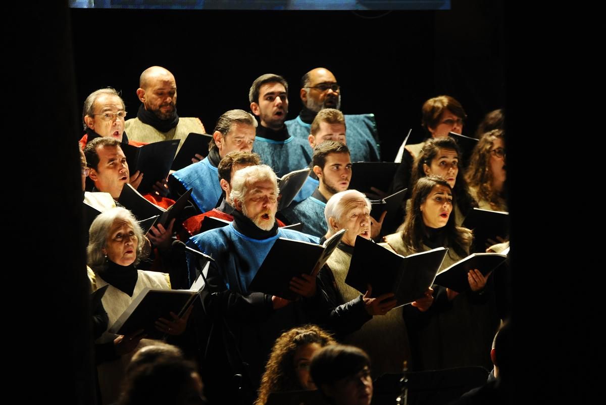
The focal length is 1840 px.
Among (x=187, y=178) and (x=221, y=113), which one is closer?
(x=187, y=178)

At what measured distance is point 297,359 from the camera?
8016mm

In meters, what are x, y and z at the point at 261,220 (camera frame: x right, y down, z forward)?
(-0.22, 0.10, 9.88)

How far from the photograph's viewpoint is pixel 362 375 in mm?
6570

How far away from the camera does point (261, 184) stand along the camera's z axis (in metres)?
9.85

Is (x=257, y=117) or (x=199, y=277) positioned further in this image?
(x=257, y=117)

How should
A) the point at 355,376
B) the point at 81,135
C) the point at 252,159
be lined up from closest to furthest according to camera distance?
the point at 355,376, the point at 252,159, the point at 81,135

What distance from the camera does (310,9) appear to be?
54.2ft

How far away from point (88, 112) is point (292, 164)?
198 cm

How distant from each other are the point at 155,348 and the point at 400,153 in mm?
6153

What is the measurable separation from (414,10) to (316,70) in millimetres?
3457

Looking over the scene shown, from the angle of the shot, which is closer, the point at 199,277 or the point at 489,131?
the point at 199,277

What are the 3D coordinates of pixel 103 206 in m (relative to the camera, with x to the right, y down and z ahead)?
(-1.10, 0.02, 10.17)

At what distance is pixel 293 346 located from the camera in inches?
319

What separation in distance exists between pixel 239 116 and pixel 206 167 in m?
0.41

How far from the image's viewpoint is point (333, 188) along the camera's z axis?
38.4ft

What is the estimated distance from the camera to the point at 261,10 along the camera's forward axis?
16.7m

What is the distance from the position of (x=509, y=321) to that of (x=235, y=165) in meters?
6.01

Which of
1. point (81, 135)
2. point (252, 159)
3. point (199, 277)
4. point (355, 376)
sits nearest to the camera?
point (355, 376)

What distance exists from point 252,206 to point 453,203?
198cm

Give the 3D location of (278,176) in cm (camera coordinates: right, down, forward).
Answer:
(-18, -18, 1337)

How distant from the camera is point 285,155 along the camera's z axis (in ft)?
43.7

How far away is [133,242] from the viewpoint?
911 centimetres
